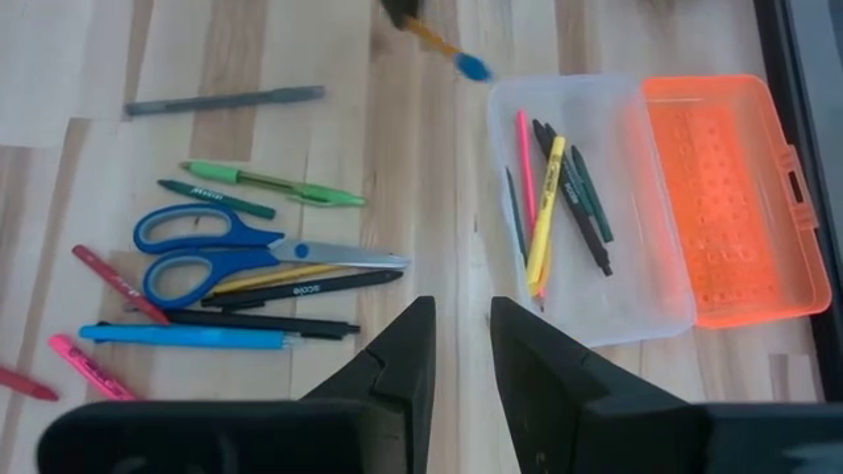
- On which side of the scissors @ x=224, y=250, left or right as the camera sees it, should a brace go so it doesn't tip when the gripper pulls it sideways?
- Right
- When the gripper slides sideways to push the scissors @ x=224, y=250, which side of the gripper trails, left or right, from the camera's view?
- Right
